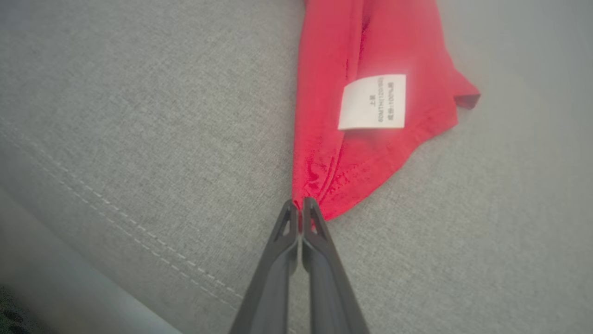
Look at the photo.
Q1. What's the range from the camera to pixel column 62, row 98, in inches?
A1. 4.8

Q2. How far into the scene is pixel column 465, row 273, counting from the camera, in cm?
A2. 12.2

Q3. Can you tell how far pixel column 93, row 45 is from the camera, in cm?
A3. 13.4

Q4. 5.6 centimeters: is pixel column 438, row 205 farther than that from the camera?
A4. yes

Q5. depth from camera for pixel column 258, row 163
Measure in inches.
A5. 4.8

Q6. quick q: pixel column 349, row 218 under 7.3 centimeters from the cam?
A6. no

